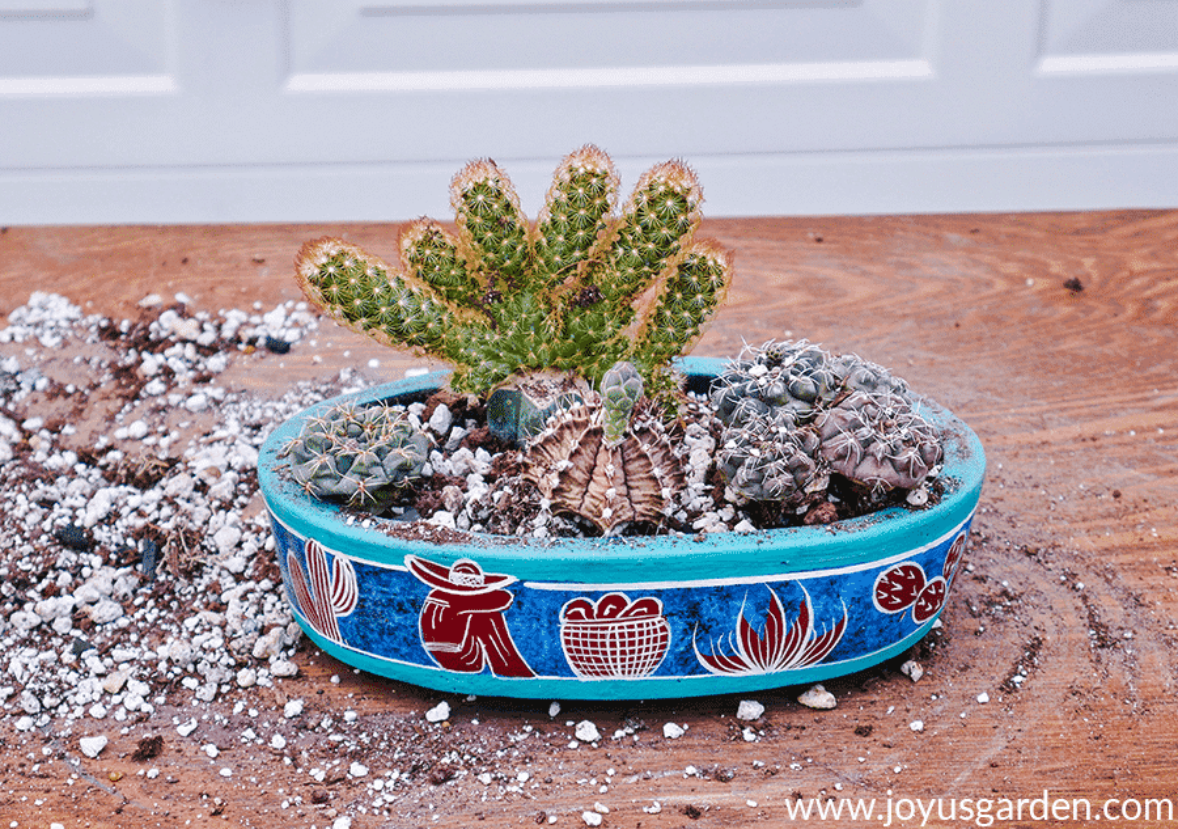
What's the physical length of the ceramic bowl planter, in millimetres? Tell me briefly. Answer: The estimated length of the ceramic bowl planter is 227 millimetres.
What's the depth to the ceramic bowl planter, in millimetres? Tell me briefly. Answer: The range from the camera to the ceramic bowl planter is 540 millimetres.
